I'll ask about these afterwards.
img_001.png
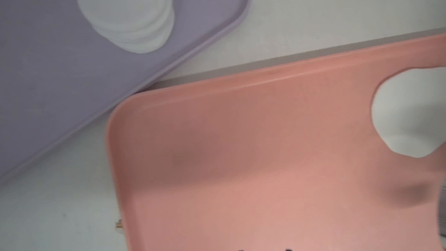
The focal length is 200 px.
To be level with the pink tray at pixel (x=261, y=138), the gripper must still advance 10.7 cm.
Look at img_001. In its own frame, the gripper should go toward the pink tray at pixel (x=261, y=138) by 1.3 cm to the right and 0.3 cm up.
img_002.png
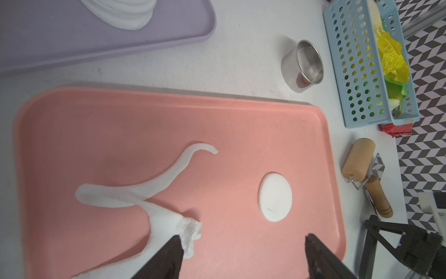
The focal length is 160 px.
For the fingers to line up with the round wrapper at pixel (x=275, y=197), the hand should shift 6.6 cm to the right.
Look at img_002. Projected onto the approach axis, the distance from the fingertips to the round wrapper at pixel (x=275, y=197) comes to 11.4 cm.
